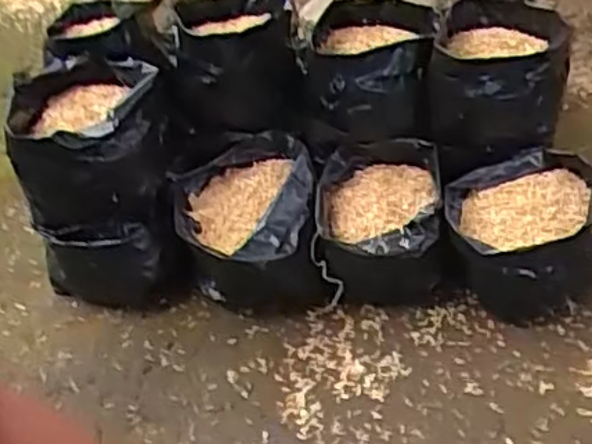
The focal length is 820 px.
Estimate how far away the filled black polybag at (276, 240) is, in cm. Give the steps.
Endpoints: (248, 134), (248, 310)
True size ~ 19.4 cm
Size in pixels = 310 - 134 = 176 px
Depth = focal length * true size / size in pixels = 820 * 19.4 / 176 = 90.4 cm
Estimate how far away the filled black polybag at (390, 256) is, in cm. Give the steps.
Endpoints: (381, 139), (381, 304)
True size ~ 18.4 cm
Size in pixels = 304 - 139 = 165 px
Depth = focal length * true size / size in pixels = 820 * 18.4 / 165 = 91.4 cm
